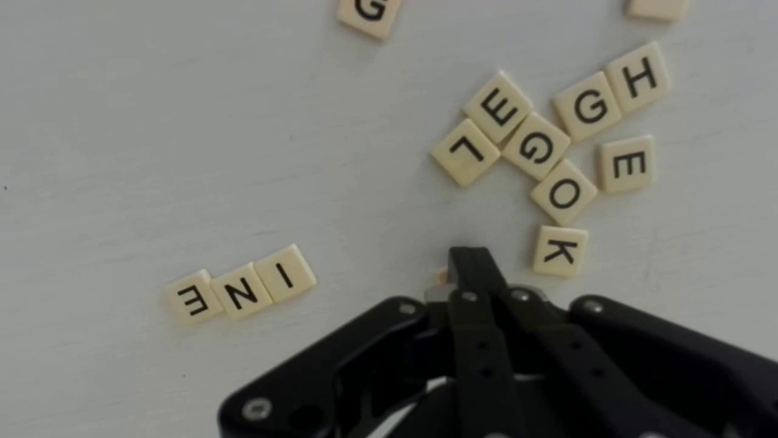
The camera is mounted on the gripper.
1. What width must the gripper clear to close on the partly hidden tile located at column 538, row 143?
1.9 cm
2. How far off is the block located at column 563, row 193 from the partly hidden tile located at column 538, row 143?
2.1 cm
3. Judging by the image, how wide do you think the block located at column 563, row 193 is?
1.8 cm
4. what depth is the block located at column 563, row 193 at
16.4 cm
5. How far away from the viewer does the partly hidden tile located at column 538, row 143 sit?
15.9 cm
